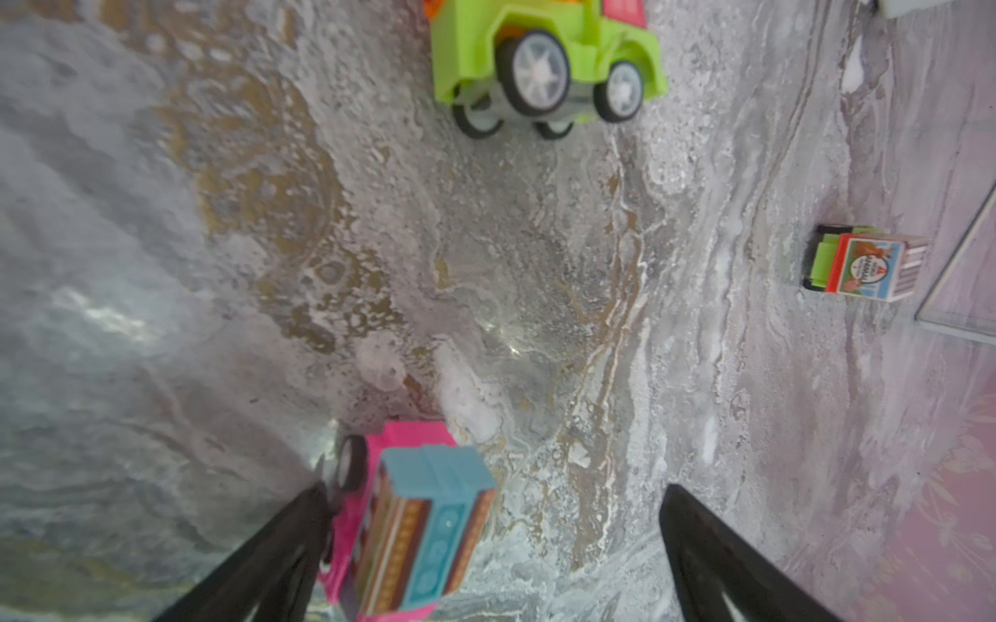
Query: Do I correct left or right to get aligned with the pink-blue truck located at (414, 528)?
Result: That's left.
